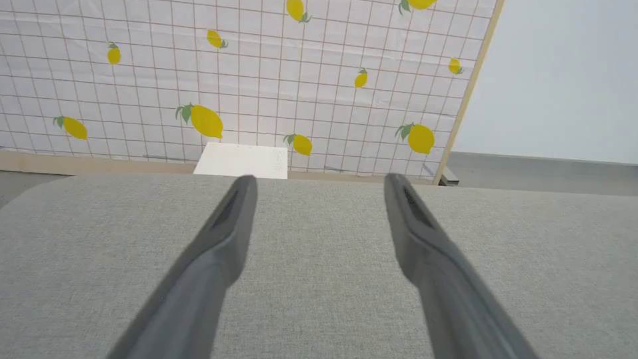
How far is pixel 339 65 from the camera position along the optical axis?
0.76 m

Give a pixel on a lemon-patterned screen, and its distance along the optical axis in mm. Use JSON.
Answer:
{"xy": [215, 47], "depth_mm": 711}

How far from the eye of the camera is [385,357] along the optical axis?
8.60 inches

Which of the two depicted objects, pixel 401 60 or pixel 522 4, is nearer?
pixel 401 60

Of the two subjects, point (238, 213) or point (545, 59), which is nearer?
point (238, 213)

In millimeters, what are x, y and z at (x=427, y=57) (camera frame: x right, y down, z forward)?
(257, -290, 771)

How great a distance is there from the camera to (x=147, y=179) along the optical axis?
35.9cm

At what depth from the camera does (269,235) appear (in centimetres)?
29.8

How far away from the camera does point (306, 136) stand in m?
0.86

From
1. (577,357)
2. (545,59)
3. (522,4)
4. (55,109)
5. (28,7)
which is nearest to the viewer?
(577,357)

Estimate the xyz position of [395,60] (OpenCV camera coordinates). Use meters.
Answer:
(0.179, -0.282, 0.768)

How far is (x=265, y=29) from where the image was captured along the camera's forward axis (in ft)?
2.30

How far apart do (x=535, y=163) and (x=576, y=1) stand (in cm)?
56.3

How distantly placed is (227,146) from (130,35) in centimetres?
32.7

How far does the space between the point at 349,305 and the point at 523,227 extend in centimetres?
22.8

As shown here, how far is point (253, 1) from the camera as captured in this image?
66.9 centimetres

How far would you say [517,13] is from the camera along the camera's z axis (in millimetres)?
895

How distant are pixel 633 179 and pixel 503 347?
1694mm
